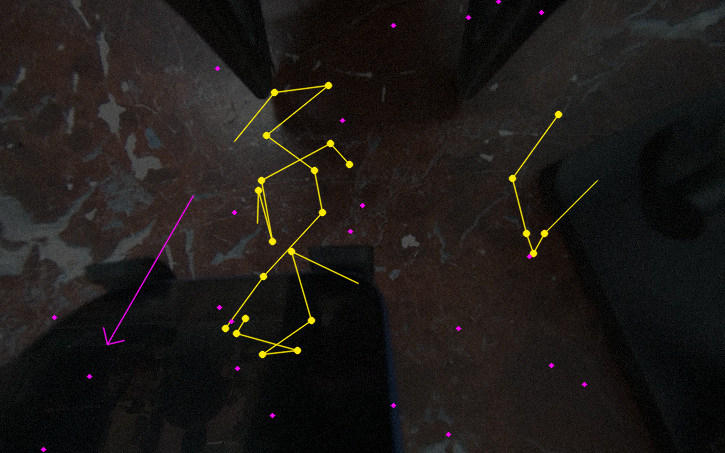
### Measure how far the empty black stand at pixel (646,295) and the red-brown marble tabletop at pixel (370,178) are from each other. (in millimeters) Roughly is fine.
103 millimeters

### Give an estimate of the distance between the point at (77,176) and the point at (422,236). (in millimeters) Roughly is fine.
138 millimeters

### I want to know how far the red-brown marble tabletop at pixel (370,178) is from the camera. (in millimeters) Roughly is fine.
97 millimeters

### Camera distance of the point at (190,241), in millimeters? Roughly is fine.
98 millimeters

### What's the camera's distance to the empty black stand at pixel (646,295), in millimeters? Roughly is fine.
87 millimeters

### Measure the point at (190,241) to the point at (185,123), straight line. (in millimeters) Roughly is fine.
44 millimeters

